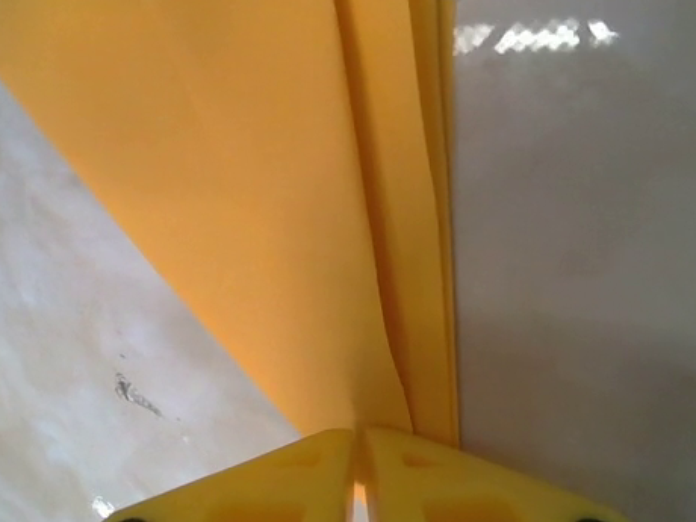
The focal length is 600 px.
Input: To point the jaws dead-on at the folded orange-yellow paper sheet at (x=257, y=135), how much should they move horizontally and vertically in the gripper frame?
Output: The sideways and vertical offset from the gripper's axis to the folded orange-yellow paper sheet at (x=257, y=135) is 1.5 cm to the left and 4.9 cm up.
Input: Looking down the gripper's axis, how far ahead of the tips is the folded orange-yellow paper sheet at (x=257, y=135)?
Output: The folded orange-yellow paper sheet at (x=257, y=135) is 1.0 cm ahead.
